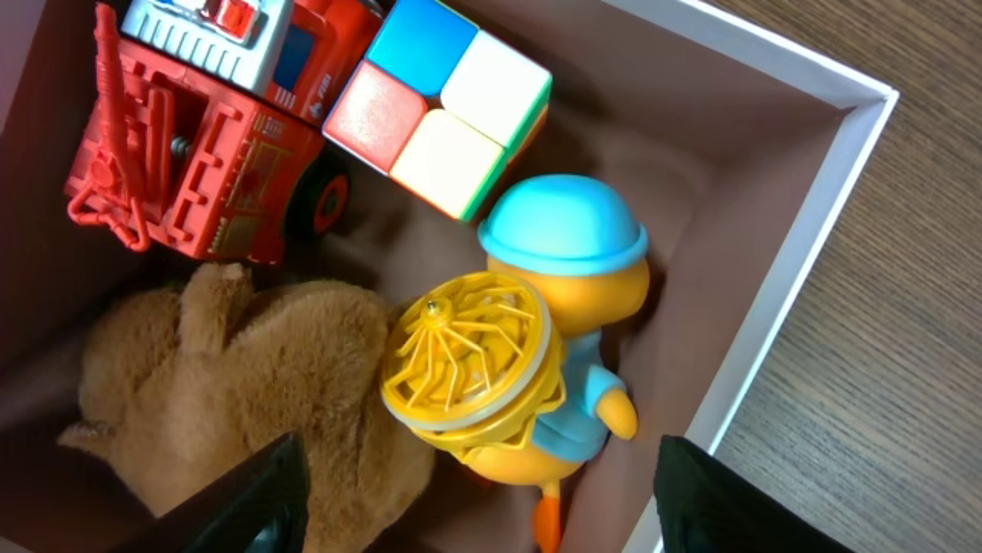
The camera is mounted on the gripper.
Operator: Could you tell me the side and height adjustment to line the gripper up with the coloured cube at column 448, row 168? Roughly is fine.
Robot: Left by 0.01 m, up by 0.04 m
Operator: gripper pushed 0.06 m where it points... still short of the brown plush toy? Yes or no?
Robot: No
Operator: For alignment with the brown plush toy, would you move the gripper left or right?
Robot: Left
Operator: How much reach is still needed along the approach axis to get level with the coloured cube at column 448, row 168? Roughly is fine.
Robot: About 0.07 m
